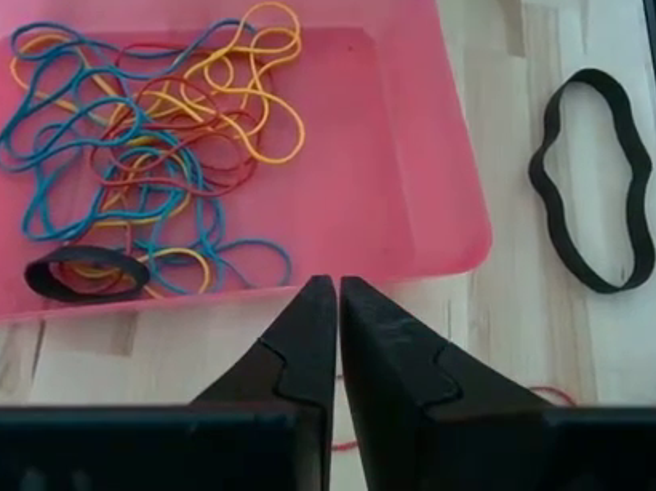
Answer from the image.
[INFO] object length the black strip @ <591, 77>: 13.5 centimetres
